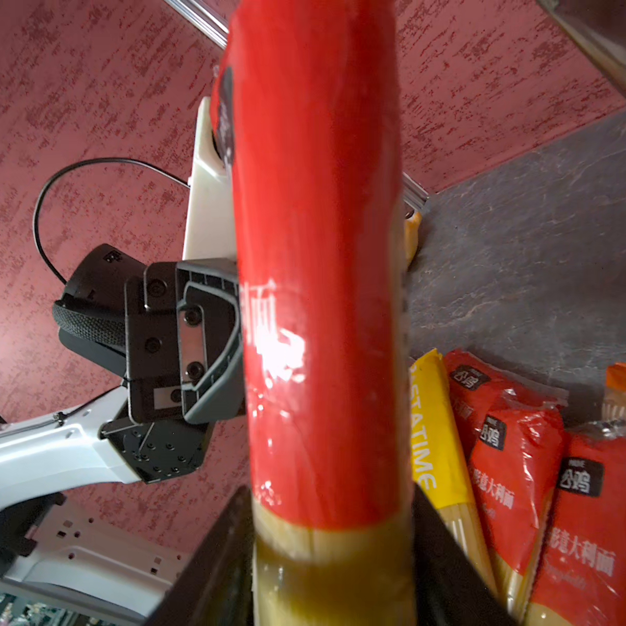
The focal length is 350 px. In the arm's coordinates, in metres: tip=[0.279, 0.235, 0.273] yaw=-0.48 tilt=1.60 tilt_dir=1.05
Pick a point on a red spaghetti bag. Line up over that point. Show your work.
Red spaghetti bag: at (604, 577)
Spot straight below the gripper: right of the image
Offset right in the image ~ -0.007 m
Offset up in the image ~ 0.052 m
Image right, in the arm's axes = (cos(yaw), sin(yaw)) = (cos(-0.48), sin(-0.48)) = (0.887, -0.462)
Image up, in the arm's axes = (-sin(yaw), cos(yaw)) = (0.462, 0.887)
Move = offset right * image right + offset up * image up = -0.007 * (0.887, -0.462) + 0.052 * (0.462, 0.887) = (0.018, 0.049) m
Target = tip + move = (0.279, 0.235) + (0.018, 0.049) = (0.297, 0.284) m
Distance to move = sqrt(0.018**2 + 0.049**2) = 0.052 m
Already lined up (within 0.02 m)? 0.052 >= 0.02, so no
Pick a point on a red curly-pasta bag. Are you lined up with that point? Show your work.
Red curly-pasta bag: at (485, 387)
Spot straight below the gripper: right of the image
Offset right in the image ~ -0.005 m
Offset up in the image ~ 0.220 m
Image right, in the arm's axes = (cos(yaw), sin(yaw)) = (cos(-0.48), sin(-0.48)) = (0.887, -0.462)
Image up, in the arm's axes = (-sin(yaw), cos(yaw)) = (0.462, 0.887)
Move = offset right * image right + offset up * image up = -0.005 * (0.887, -0.462) + 0.220 * (0.462, 0.887) = (0.097, 0.197) m
Target = tip + move = (0.279, 0.235) + (0.097, 0.197) = (0.376, 0.432) m
Distance to move = sqrt(0.097**2 + 0.197**2) = 0.220 m
Lined up (within 0.02 m)? 0.220 >= 0.02, so no
